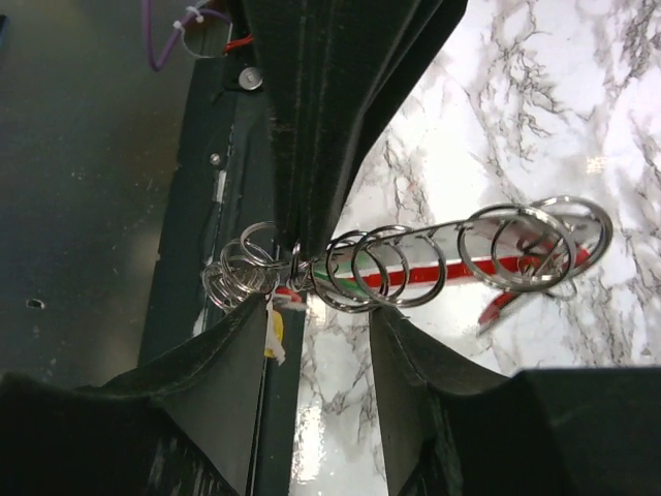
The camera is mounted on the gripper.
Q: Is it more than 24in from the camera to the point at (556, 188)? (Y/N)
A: N
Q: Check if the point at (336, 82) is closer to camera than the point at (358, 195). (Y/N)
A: Y
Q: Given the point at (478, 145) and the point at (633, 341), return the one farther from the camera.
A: The point at (478, 145)
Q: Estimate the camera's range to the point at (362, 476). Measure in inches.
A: Approximately 12.7in
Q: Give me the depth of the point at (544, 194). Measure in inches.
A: Approximately 14.1in
